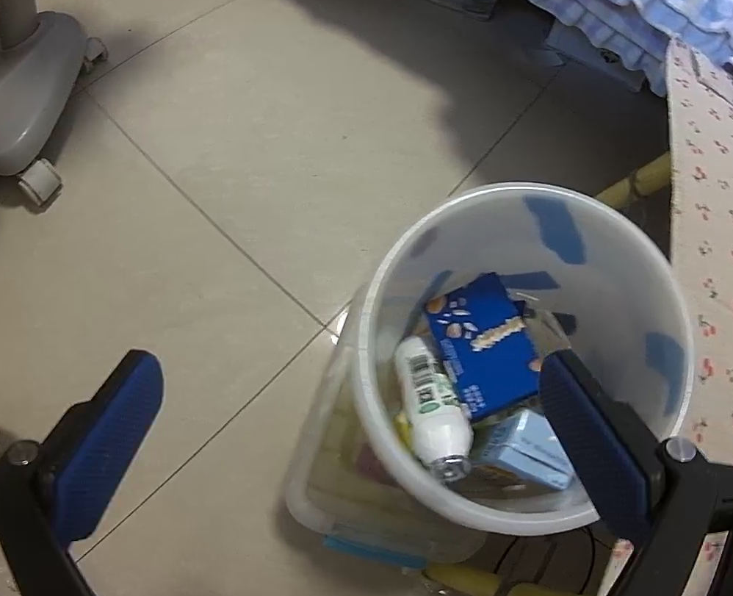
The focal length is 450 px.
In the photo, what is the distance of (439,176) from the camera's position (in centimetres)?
62.0

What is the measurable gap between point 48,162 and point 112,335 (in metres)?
0.27

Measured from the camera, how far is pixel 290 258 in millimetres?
550

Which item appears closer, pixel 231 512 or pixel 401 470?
pixel 401 470

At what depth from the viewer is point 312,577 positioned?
422mm

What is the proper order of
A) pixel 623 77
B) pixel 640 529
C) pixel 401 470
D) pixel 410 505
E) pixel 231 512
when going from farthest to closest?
1. pixel 623 77
2. pixel 231 512
3. pixel 410 505
4. pixel 401 470
5. pixel 640 529

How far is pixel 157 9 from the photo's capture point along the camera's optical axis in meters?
0.71

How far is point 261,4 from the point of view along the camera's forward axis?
0.73m

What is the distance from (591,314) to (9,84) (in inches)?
30.84

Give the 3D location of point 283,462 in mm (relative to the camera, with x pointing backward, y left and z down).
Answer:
(-464, 87, 181)

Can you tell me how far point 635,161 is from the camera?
0.69 meters

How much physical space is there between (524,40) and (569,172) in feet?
1.11

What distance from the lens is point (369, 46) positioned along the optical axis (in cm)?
70.8

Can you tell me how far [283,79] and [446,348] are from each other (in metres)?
0.56

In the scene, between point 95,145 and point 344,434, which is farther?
point 95,145

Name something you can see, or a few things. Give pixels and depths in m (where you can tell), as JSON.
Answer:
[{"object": "blue snack box", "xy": [482, 336], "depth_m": 0.299}, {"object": "pale blue carton", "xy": [523, 450], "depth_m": 0.238}, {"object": "white bottle", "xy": [427, 406], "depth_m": 0.281}, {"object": "clear plastic box", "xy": [339, 472]}, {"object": "white trash bin", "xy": [530, 223], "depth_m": 0.261}]

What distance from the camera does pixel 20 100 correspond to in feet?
1.53

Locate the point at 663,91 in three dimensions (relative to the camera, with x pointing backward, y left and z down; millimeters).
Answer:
(-460, -403, -256)
